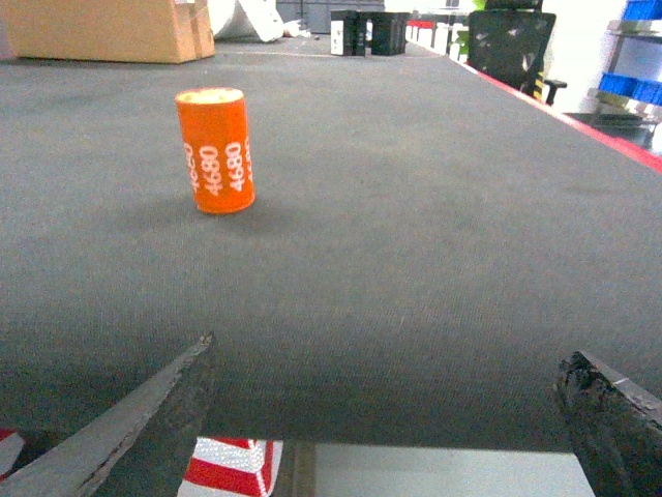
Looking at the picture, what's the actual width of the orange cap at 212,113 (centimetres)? 4.4 centimetres
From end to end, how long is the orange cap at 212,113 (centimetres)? 8.7 centimetres
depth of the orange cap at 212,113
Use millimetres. 273 millimetres
